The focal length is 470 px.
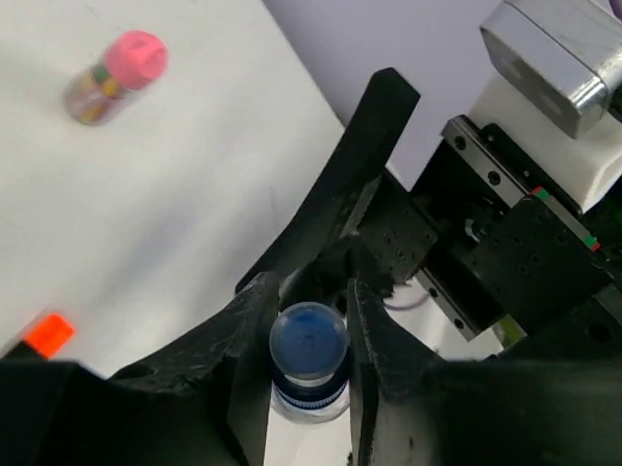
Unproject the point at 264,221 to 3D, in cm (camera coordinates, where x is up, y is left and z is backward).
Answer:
(1.6, 6.1, -62.6)

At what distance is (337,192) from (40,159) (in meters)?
0.350

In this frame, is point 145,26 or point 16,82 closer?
point 16,82

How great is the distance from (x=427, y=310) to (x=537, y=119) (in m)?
0.724

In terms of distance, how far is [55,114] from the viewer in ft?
1.503

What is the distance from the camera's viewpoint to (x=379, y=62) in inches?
29.10

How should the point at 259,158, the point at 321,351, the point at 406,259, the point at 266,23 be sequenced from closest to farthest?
the point at 321,351 < the point at 406,259 < the point at 259,158 < the point at 266,23

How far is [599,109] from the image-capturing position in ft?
0.455

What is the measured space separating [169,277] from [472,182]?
0.386 metres

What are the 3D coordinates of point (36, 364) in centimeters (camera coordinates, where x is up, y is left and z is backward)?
(-1.0, 2.0, -3.5)

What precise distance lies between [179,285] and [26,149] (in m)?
0.194

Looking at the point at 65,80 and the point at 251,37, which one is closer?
the point at 65,80

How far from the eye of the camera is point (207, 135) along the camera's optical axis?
23.09 inches

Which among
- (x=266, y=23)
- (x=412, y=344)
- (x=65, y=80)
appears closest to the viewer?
(x=412, y=344)

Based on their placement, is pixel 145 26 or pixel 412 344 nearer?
pixel 412 344

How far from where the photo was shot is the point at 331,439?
638mm

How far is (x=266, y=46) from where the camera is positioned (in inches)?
27.45

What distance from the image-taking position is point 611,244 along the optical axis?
0.851 feet

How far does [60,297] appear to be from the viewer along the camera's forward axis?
430mm

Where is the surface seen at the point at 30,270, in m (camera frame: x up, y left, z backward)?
(-0.032, 0.243, -0.416)

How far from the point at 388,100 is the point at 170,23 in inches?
19.02

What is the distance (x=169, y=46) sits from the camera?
57.0cm

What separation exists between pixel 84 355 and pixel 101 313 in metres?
0.040
